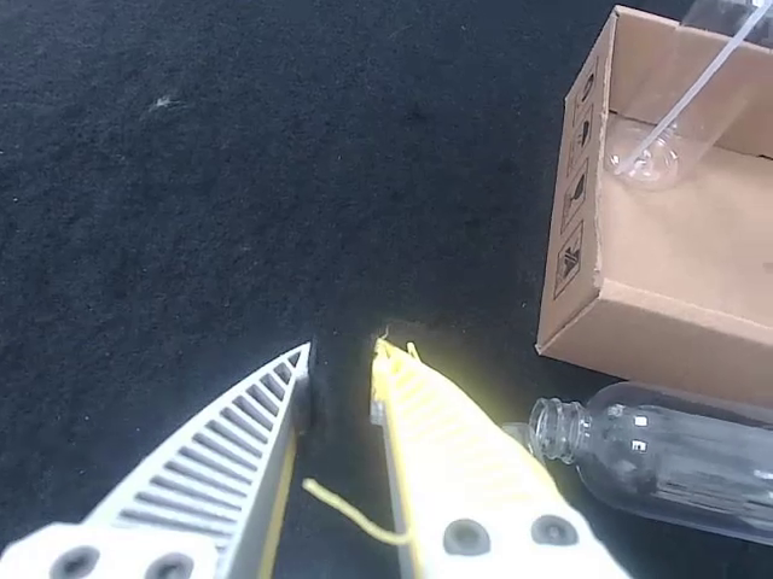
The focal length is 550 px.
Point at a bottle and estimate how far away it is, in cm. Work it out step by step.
Position in the image: (672, 457)
Endpoints: (644, 515), (669, 391)
Span in pixels = √((669 - 644)² + (515 - 391)²) = 126 px
True span ≈ 4.0 cm
Depth = focal length · true span / span in pixels = 550 · 4.0 / 126 = 17.5 cm
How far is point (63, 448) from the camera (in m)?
0.179
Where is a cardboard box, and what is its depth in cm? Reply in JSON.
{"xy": [667, 241], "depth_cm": 24.5}
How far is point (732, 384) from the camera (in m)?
0.183
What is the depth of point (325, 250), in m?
0.228
